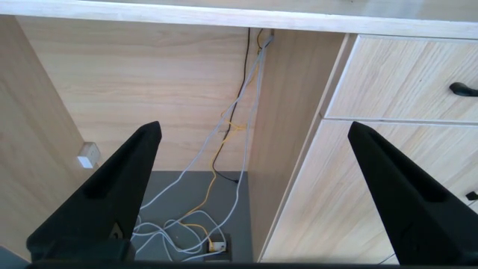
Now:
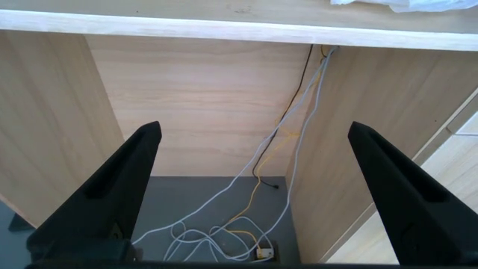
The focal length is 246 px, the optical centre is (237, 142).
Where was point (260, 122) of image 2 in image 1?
[211, 116]
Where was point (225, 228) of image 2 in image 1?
[180, 221]
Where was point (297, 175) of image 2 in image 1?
[252, 169]
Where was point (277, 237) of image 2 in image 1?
[230, 230]
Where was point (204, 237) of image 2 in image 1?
[157, 230]
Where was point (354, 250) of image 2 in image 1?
[285, 242]
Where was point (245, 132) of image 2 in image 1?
[198, 126]
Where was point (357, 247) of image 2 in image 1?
[287, 239]
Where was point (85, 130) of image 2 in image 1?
[23, 120]
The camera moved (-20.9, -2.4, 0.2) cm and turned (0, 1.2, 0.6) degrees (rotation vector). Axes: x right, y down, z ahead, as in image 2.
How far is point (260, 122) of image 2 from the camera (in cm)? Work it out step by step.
In image 1: (211, 116)
Lens distortion: small
With the camera's turn undone = (211, 116) rotated by (0, -1.2, -0.6) degrees = (206, 116)
Shift in x = 206 - 260 = -54 px
Pixels from centre = 206 - 237 = -31 px
Depth = (focal length × move right - pixels from centre × move ahead) / shift = (246 × (-20.9) - (-31) × 0.2) / (-54) = (-5141.4 - (-6.2)) / (-54) = -5135.2 / (-54) = 95.1 cm
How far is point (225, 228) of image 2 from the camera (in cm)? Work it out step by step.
In image 1: (180, 221)
Lens distortion: small
With the camera's turn undone = (180, 221) rotated by (0, -1.2, -0.6) degrees = (175, 222)
Shift in x = 175 - 225 = -50 px
Pixels from centre = 175 - 237 = -62 px
Depth = (focal length × move right - pixels from centre × move ahead) / shift = (246 × (-20.9) - (-62) × 0.2) / (-50) = (-5141.4 - (-12.4)) / (-50) = -5129 / (-50) = 102.6 cm
